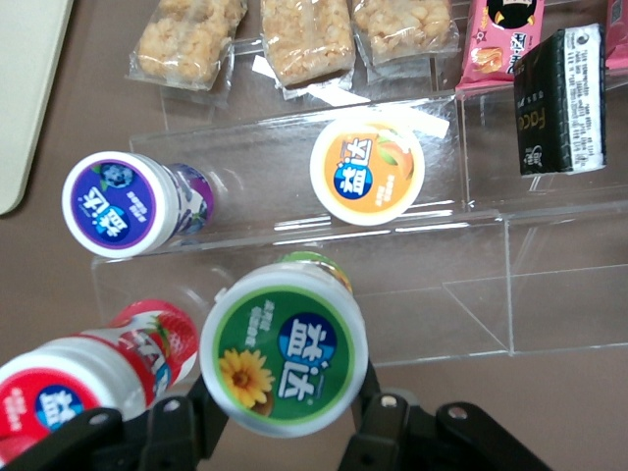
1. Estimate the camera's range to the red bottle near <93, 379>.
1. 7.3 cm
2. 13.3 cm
2.
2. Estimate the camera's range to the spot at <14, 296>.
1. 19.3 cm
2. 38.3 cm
2.
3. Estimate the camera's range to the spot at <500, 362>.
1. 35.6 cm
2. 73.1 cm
1.
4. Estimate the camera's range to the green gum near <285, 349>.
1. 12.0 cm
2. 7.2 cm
1.
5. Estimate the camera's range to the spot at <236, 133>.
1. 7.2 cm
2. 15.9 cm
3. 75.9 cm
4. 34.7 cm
4.
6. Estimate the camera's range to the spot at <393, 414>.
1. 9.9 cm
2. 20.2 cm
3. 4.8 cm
1.
